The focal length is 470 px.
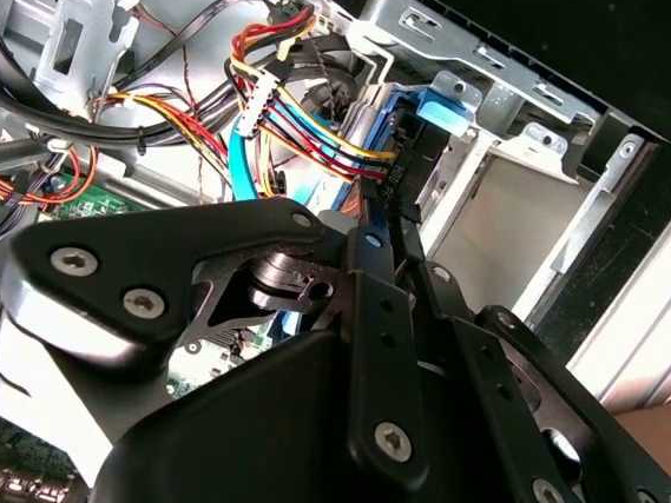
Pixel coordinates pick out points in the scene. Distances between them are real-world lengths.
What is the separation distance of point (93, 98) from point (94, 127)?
0.021 meters

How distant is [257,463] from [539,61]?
134mm

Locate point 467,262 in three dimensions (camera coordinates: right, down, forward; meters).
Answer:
(0.079, 0.006, 0.277)

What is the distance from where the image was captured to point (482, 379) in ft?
0.282

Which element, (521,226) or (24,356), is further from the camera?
(521,226)

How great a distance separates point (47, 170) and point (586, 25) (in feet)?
0.955

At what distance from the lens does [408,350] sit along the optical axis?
85 mm

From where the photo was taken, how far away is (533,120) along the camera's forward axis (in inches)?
6.30

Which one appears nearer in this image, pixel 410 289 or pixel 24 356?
pixel 24 356

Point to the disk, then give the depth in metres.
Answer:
(380, 130), 0.172 metres

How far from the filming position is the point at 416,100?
16.4 cm

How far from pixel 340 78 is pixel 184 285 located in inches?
8.00

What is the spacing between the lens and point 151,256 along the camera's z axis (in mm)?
80

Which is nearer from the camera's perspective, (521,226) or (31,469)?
(521,226)

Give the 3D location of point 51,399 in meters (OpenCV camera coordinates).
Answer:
(-0.042, 0.022, 0.070)

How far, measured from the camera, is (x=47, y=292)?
65mm

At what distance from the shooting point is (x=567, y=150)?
15.9cm

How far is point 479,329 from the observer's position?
0.338 feet
